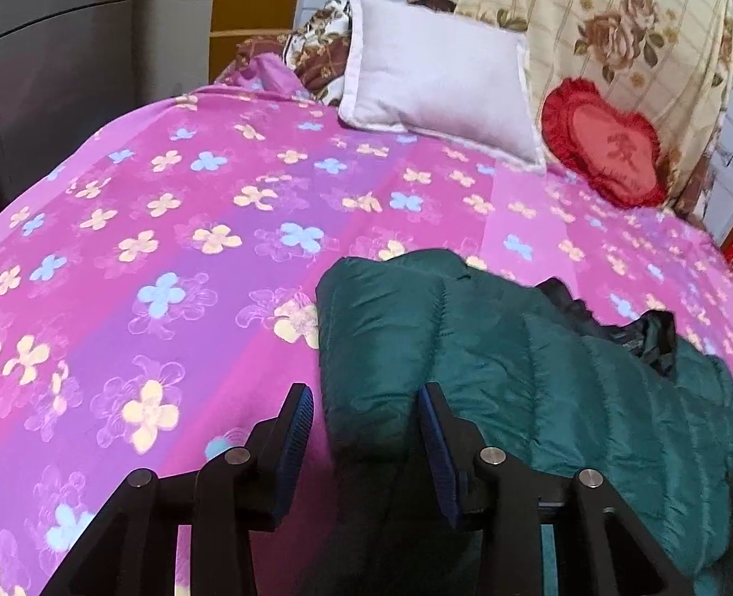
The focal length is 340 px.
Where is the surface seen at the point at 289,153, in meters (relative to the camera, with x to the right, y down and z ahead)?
(-0.097, -0.183, 0.390)

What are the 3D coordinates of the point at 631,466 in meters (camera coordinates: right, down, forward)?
(0.117, 0.073, 0.099)

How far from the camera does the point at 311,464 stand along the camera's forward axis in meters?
0.150

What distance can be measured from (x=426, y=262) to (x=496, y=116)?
50.0 centimetres

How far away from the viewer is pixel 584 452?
0.345 feet

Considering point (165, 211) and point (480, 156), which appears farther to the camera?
point (480, 156)

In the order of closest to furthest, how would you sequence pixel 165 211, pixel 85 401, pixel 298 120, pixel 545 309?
1. pixel 85 401
2. pixel 545 309
3. pixel 165 211
4. pixel 298 120

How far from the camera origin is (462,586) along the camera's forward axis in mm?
73

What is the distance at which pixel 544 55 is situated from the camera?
59.9 cm

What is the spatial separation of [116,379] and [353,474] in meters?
0.153

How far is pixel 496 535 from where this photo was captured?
0.049 m

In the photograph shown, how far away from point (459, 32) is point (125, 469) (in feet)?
2.667

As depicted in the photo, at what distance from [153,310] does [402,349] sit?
0.561 feet

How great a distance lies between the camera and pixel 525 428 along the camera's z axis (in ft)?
0.371

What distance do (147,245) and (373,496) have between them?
25.7 centimetres

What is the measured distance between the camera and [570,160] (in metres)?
0.695

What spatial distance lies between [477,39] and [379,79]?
0.263 metres

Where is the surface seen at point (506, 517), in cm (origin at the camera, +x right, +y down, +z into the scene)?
(2.8, 4.4, 5.3)

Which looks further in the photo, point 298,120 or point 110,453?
point 298,120

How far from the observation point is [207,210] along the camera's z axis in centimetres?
28.2

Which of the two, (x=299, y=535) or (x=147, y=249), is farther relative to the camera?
(x=147, y=249)

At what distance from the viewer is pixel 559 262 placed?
328 mm

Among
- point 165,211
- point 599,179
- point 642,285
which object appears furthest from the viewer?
point 599,179
